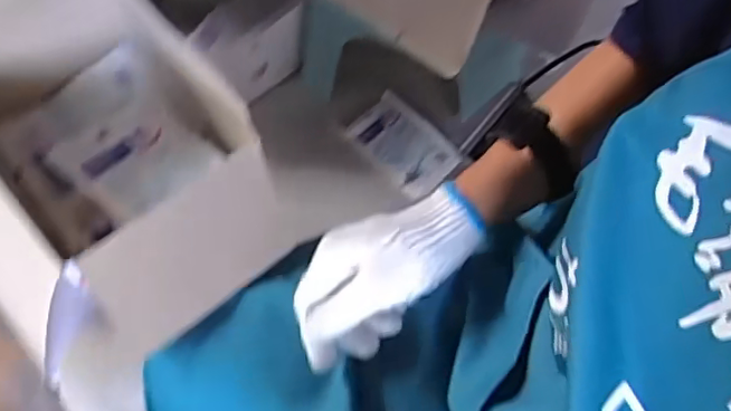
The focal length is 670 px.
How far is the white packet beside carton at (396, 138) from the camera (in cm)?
118.5
